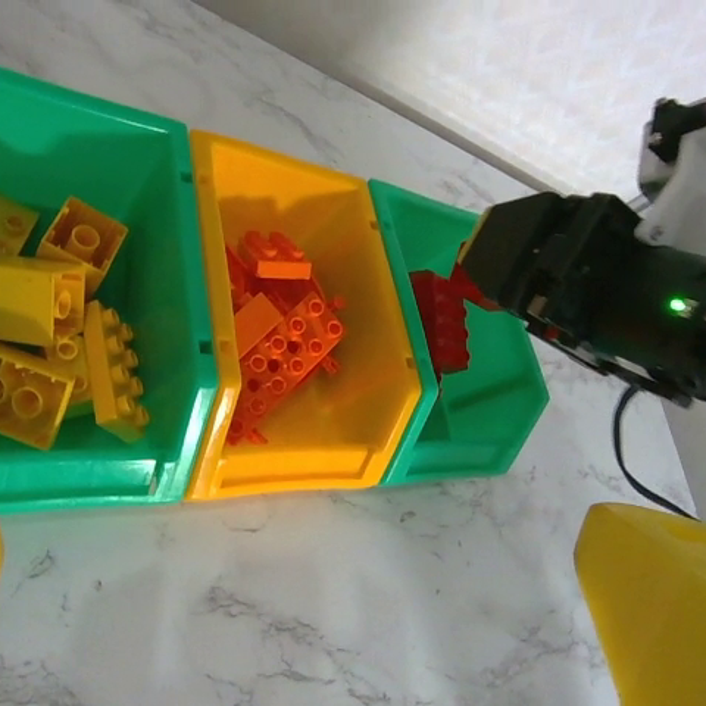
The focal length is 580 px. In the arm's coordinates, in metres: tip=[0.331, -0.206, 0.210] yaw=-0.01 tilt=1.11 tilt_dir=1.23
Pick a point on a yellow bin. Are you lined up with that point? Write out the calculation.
Yellow bin: at (337, 228)
Going straight down, the gripper lands at: (26, 601)
Error right in the picture ~ 0.124 m
Error up in the picture ~ 0.218 m
Picture right, in the arm's axes = (cos(yaw), sin(yaw)) = (cos(-0.01), sin(-0.01)) = (1.000, -0.010)
Picture up, in the arm's axes = (-sin(yaw), cos(yaw)) = (0.010, 1.000)
Move = error right * picture right + error up * picture up = 0.124 * (1.000, -0.010) + 0.218 * (0.010, 1.000) = (0.126, 0.217) m
Goal = tip + move = (0.331, -0.206) + (0.126, 0.217) = (0.457, 0.011) m
Distance to move = sqrt(0.126**2 + 0.217**2) = 0.251 m
Lined up (within 0.02 m)? 0.251 >= 0.02, so no
